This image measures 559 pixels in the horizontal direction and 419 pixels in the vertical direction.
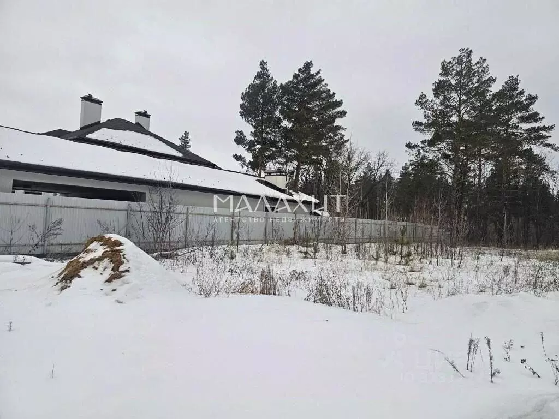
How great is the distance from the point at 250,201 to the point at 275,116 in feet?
39.5

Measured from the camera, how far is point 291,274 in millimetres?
7875

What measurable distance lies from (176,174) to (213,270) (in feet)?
30.3

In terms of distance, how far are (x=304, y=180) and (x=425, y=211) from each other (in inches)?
817

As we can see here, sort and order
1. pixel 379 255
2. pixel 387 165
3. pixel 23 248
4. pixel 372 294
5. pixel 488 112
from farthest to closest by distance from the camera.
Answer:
1. pixel 387 165
2. pixel 488 112
3. pixel 379 255
4. pixel 23 248
5. pixel 372 294

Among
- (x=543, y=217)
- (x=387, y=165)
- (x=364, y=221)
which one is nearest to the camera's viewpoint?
(x=364, y=221)

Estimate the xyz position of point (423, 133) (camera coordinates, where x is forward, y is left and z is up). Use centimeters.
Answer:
(2512, -1043, 546)

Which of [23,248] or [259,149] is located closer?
[23,248]

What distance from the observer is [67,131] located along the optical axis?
23.1 metres

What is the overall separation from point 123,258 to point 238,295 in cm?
168

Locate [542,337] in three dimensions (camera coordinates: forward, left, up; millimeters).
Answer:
(3629, -2747, -1335)

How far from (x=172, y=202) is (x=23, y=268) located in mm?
6638

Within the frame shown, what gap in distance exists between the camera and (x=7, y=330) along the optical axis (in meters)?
3.16

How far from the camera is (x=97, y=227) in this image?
10.9m

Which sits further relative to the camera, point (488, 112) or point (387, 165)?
point (387, 165)

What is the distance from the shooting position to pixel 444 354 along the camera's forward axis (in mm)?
3332

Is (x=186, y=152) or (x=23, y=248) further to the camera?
(x=186, y=152)

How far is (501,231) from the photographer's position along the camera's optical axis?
85.8 feet

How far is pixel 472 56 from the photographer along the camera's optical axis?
2333 centimetres

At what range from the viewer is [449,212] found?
22.1 m

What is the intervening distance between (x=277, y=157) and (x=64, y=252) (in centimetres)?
1978

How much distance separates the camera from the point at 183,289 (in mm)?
4922

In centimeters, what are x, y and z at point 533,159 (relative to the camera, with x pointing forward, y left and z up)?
(2312, -1685, 336)
